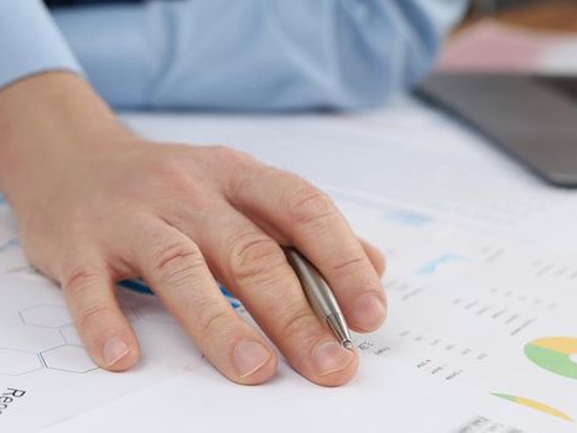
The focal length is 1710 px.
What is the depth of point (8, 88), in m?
0.809
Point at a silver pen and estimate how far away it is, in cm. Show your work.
Pixel: (320, 296)
Opposite edges: (290, 248), (352, 349)
Size in pixels = √((352 − 290)² + (349 − 248)²) = 119 px
Physical size ≈ 4.5 cm
Distance = focal length × physical size ÷ size in pixels = 1710 × 4.5 ÷ 119 = 64.7 cm
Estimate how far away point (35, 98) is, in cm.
79.7
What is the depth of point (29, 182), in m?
0.766
